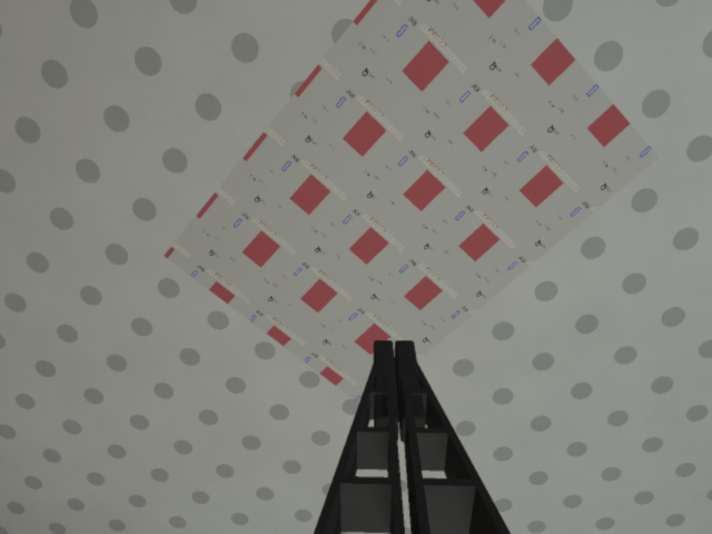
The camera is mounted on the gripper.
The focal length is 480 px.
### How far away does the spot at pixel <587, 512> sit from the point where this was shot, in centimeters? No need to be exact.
approx. 47 centimeters

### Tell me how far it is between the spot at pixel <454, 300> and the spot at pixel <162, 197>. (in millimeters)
approx. 234 millimeters

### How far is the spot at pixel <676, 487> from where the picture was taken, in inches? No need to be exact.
approx. 18 inches

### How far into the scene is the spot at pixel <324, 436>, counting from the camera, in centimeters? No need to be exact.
approx. 44 centimeters

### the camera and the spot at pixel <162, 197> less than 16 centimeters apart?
no

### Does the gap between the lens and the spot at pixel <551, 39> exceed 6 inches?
yes

